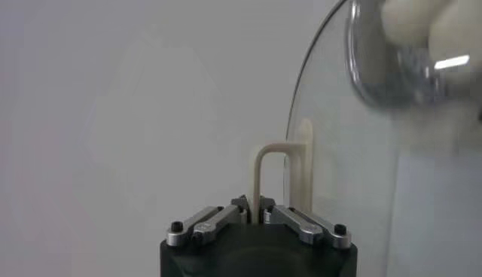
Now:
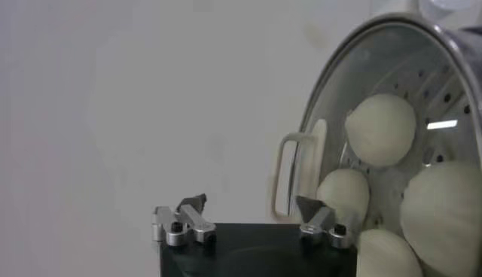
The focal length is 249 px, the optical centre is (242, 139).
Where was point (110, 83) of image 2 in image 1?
out of view
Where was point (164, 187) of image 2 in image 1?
[203, 81]
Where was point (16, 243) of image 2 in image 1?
[74, 146]
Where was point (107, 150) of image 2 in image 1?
[141, 49]
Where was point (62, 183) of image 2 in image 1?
[103, 86]
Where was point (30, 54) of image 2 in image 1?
out of view
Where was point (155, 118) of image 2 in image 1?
[185, 10]
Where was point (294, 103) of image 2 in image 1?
out of view
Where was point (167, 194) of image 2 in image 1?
[207, 88]
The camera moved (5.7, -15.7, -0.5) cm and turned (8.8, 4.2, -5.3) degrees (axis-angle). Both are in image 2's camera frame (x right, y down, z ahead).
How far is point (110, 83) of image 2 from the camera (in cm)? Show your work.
In image 1: out of view, so can't triangulate
Depth ≈ 56.1 cm
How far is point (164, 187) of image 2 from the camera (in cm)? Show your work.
In image 1: (203, 81)
Lens distortion: small
With the camera's turn undone = (203, 81) rotated by (-8.8, -4.2, 5.3) degrees = (189, 116)
Parallax in y = 116 - 187 = -71 px
Pixels from centre = 116 - 139 = -23 px
Depth = (focal length * move down - pixels from centre * move ahead) / parallax = (249 * (-15.7) - (-23) * (-0.5)) / (-71) = (-3909.3 - 11.5) / (-71) = -3920.8 / (-71) = 55.2 cm
